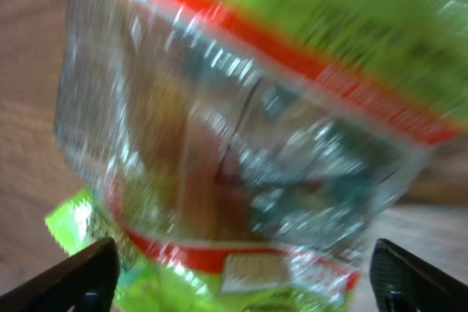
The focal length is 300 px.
How much up or down, in end-effector terms, separates the jaws' aim from the green packet at (445, 47)?
To line the gripper up with the green packet at (445, 47) in its own frame, it must move 6.2 centimetres up.
Along the line the hand is pointing, how far ahead of the fingertips does the green packet at (445, 47) lie?
Along where the gripper points, the separation between its tips and the green packet at (445, 47) is 1.8 centimetres.
Q: lateral offset of the green packet at (445, 47) from the end effector's fingertips.
Seen from the wrist camera, the green packet at (445, 47) is offset from the fingertips by 5.9 centimetres to the right.
